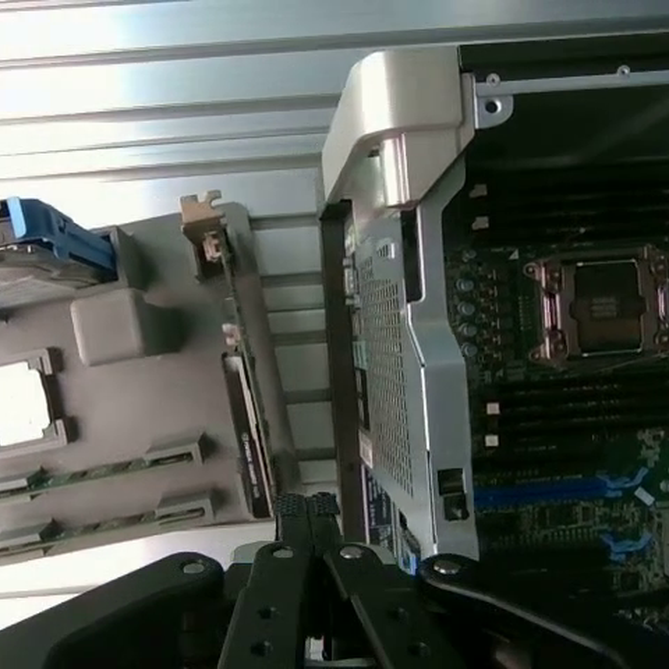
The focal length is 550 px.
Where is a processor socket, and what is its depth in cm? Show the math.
Location: (602, 298)
Edge pixels: (596, 251), (607, 355)
Span in pixels = sqrt((607 - 596)^2 + (355 - 251)^2) = 105 px
Physical span ≈ 6.8 cm
Distance = focal length * physical span / span in pixels = 550 * 6.8 / 105 = 35.6 cm
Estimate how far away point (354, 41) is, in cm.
37.0
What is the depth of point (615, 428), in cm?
35.6
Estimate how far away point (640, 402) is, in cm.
35.5
